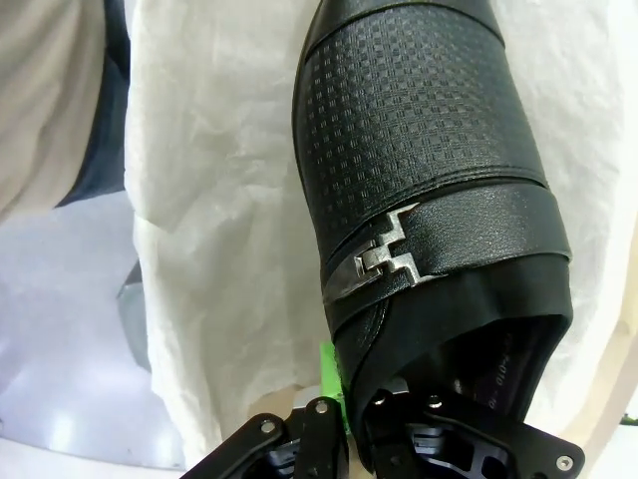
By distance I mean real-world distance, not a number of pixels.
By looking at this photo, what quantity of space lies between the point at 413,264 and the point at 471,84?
2.46 inches

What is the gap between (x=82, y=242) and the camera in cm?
102.7

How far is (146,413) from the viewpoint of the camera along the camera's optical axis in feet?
4.139

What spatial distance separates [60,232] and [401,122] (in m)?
1.298

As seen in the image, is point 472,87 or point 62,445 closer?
point 472,87

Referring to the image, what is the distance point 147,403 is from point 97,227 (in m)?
0.723

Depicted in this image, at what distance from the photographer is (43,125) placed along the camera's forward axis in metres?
0.203

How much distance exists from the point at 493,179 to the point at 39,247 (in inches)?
55.44

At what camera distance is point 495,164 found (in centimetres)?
9.4

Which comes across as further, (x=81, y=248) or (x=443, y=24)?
(x=81, y=248)

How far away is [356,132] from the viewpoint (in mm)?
104

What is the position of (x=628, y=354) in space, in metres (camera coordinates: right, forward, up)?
(0.367, 0.314, -0.117)

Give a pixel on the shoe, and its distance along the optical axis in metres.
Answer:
(419, 149), 0.098 metres

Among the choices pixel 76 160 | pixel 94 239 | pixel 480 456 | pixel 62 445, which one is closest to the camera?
pixel 480 456

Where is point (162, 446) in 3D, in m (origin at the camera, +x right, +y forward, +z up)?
(-0.714, 1.323, -0.825)

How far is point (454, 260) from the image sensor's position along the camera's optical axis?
0.088 meters

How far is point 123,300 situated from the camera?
2.452 ft

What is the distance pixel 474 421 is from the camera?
87 mm
